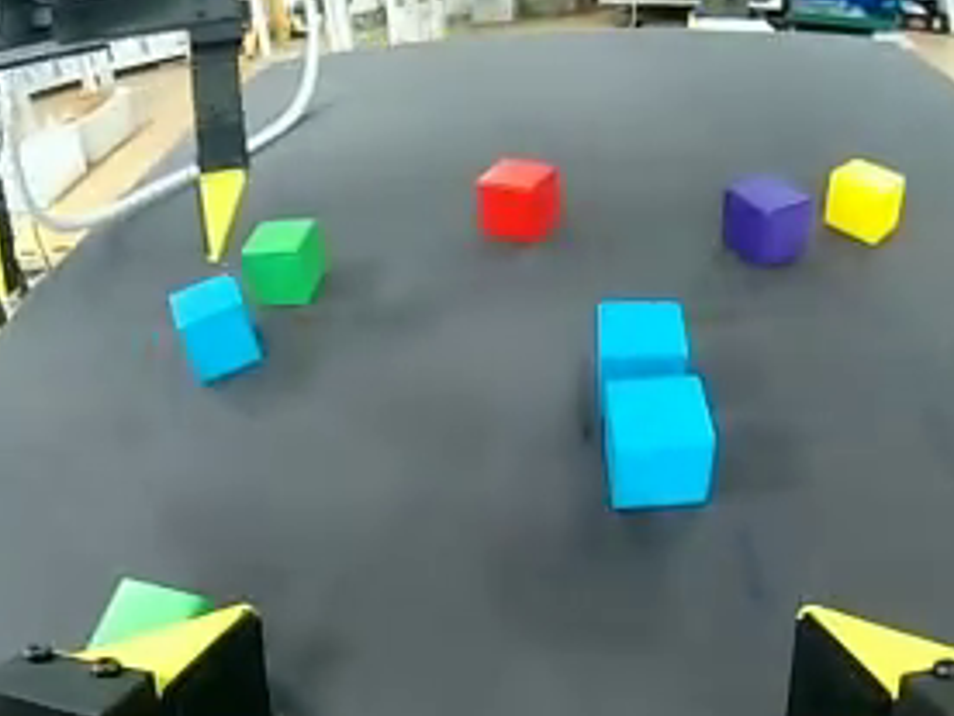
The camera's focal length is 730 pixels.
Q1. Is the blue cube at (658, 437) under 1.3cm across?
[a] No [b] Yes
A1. [a]

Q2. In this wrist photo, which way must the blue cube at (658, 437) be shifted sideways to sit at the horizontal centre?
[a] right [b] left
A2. [b]

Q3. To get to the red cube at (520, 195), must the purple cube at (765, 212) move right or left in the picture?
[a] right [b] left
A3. [b]

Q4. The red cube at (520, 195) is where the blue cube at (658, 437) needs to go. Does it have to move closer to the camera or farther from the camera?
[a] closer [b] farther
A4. [b]

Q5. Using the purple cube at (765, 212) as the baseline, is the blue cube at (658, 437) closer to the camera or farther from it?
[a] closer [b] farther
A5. [a]

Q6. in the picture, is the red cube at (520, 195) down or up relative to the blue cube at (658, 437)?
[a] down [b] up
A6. [b]

